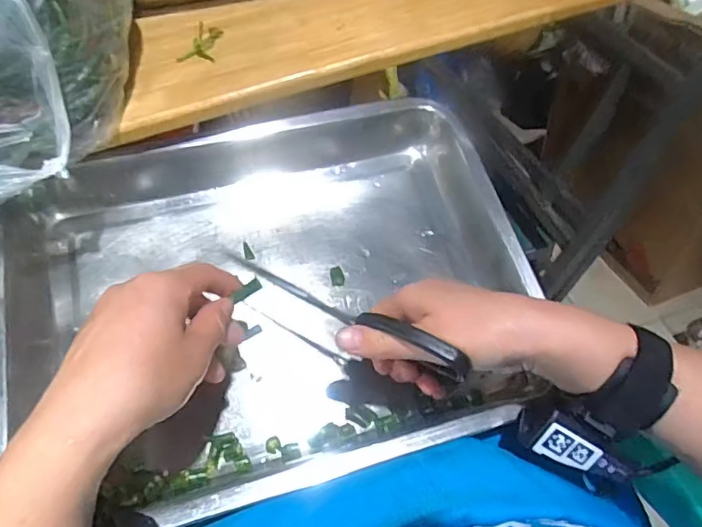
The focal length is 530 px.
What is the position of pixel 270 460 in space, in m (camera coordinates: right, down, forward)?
(-0.057, 0.139, 0.375)

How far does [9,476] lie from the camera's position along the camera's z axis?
233 mm

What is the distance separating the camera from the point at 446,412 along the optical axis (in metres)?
0.400

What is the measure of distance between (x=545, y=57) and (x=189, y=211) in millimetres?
1356

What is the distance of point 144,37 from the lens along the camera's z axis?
19.48 inches

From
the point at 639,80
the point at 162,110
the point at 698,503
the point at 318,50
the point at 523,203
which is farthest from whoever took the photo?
the point at 523,203

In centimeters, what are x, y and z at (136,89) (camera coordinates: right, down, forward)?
(-17.6, -14.3, 43.8)

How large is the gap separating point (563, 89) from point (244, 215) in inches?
37.48

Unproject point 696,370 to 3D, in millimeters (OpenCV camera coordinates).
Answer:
(204, 63, 309)

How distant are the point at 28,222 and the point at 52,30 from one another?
0.492 feet

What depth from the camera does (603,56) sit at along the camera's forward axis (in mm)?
969

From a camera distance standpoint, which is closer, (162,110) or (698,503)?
(698,503)

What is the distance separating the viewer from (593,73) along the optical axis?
101.7 centimetres

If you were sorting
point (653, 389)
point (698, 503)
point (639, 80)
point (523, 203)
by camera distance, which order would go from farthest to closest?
point (523, 203)
point (639, 80)
point (698, 503)
point (653, 389)

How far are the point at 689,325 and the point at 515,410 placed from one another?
85.1 cm

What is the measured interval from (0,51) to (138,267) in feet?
0.584

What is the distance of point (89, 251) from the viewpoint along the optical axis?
44.0 cm

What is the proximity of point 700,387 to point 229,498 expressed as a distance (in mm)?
290

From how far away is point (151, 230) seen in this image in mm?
457

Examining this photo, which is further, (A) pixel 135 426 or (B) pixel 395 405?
(B) pixel 395 405

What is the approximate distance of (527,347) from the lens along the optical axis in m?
0.308

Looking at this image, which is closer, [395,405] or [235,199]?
[395,405]

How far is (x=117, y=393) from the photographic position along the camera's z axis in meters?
0.252
